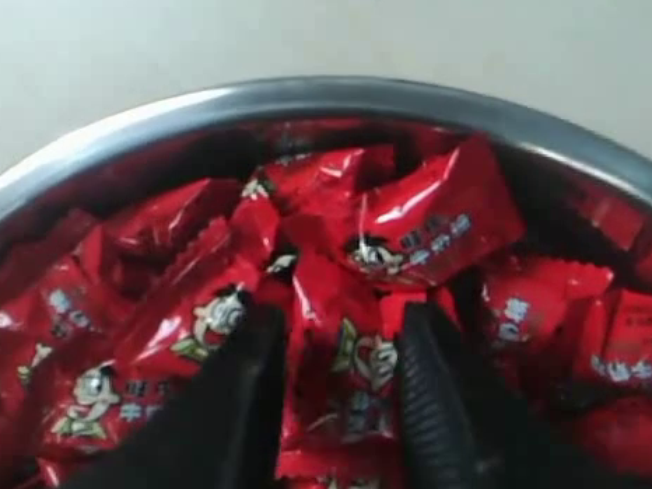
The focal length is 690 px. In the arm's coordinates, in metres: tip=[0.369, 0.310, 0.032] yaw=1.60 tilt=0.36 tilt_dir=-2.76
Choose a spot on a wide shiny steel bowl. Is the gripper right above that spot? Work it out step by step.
Wide shiny steel bowl: pixel (321, 95)
Where the gripper would land: (350, 334)
Error right in the picture ≈ -0.007 m
Error up in the picture ≈ 0.046 m
Picture right, in the arm's axes = (cos(yaw), sin(yaw)) = (cos(1.60), sin(1.60)) = (-0.029, 1.000)
Picture up, in the arm's axes = (-sin(yaw), cos(yaw)) = (-1.000, -0.029)
Move = error right × picture right + error up × picture up = -0.007 × (-0.029, 1.000) + 0.046 × (-1.000, -0.029) = (-0.046, -0.008) m
Goal = tip + move = (0.369, 0.310) + (-0.046, -0.008) = (0.323, 0.302) m
Length of the move = √((-0.046)² + (-0.008)²) = 0.047 m
Lined up (within 0.02 m)? 0.047 ≥ 0.02, so no
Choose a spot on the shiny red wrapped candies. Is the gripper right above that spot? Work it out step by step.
Shiny red wrapped candies: pixel (361, 360)
Where the gripper would land: (350, 334)
Error right in the picture ≈ 0.003 m
Error up in the picture ≈ -0.005 m
Picture right, in the arm's axes = (cos(yaw), sin(yaw)) = (cos(1.60), sin(1.60)) = (-0.029, 1.000)
Picture up, in the arm's axes = (-sin(yaw), cos(yaw)) = (-1.000, -0.029)
Move = error right × picture right + error up × picture up = 0.003 × (-0.029, 1.000) + (-0.005) × (-1.000, -0.029) = (0.005, 0.003) m
Goal = tip + move = (0.369, 0.310) + (0.005, 0.003) = (0.374, 0.313) m
Length of the move = √(0.005² + 0.003²) = 0.006 m
Lined up (within 0.02 m)? 0.006 < 0.02, so yes
